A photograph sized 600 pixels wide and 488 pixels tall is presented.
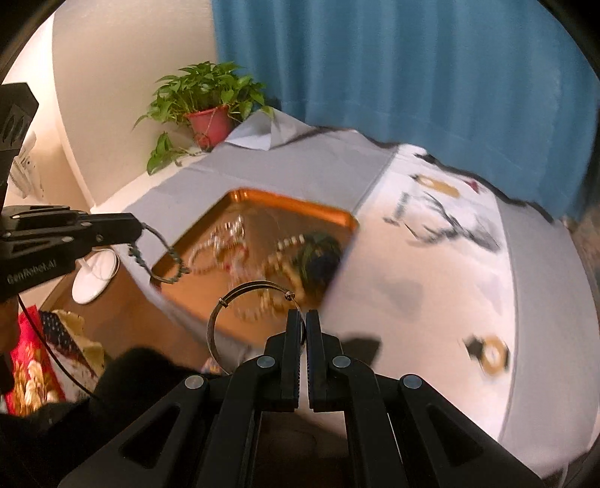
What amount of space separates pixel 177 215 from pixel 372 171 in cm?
44.4

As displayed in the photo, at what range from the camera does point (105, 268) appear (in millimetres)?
972

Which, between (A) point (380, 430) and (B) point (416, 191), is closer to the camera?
(A) point (380, 430)

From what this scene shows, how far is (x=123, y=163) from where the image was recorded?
0.538 metres

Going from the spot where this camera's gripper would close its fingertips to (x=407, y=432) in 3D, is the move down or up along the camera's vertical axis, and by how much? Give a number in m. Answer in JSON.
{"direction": "down", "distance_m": 0.017}

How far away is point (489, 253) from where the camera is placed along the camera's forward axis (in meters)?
0.312

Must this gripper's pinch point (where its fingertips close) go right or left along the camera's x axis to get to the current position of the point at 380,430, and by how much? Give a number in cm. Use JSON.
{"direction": "right", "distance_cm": 2.0}

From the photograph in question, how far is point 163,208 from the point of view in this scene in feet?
1.448

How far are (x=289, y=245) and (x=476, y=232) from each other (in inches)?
14.04

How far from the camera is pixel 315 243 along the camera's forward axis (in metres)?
0.252

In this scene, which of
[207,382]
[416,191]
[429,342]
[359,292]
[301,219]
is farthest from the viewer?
[416,191]

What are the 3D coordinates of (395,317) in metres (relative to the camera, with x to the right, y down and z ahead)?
(0.112, 0.075, 0.252)

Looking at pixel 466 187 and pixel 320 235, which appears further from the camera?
pixel 466 187

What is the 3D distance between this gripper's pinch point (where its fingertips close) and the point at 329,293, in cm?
15.6

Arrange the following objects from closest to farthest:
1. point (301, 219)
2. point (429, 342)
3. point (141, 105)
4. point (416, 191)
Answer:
point (429, 342)
point (301, 219)
point (416, 191)
point (141, 105)

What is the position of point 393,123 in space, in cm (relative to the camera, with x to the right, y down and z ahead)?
(26.3, -36.8, 54.0)

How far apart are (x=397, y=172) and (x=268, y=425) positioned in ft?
1.821

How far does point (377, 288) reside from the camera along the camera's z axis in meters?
0.282

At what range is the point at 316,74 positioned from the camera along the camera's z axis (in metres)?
0.527

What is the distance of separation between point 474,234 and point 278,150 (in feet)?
1.770

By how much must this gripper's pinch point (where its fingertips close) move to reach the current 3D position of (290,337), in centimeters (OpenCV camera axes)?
(-0.6, -0.1, -3.4)

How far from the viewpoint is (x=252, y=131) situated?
0.636 meters

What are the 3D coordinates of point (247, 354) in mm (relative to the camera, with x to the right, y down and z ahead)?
(-58, 108, 228)

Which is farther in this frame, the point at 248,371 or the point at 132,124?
the point at 132,124

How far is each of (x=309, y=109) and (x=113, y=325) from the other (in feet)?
3.936

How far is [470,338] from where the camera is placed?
21.8cm

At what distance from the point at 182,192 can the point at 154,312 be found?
62.9cm
